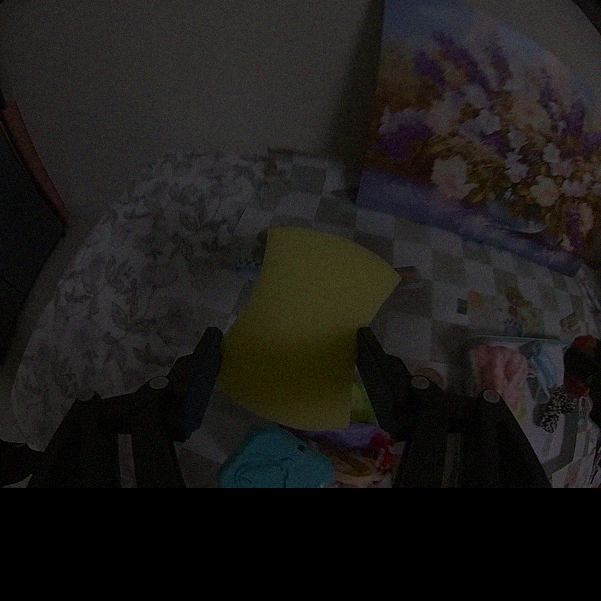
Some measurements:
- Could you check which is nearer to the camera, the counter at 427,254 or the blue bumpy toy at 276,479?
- The blue bumpy toy.
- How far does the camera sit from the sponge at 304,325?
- ~11.7cm.
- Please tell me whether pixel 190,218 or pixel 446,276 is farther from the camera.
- Pixel 190,218.
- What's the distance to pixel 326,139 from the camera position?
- ~48.7cm.
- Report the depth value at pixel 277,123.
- ~48.3cm.
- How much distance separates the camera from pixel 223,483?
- ~13.5cm.
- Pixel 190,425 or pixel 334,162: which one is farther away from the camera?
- Pixel 334,162.
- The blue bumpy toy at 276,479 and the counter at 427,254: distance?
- ~37.2cm.
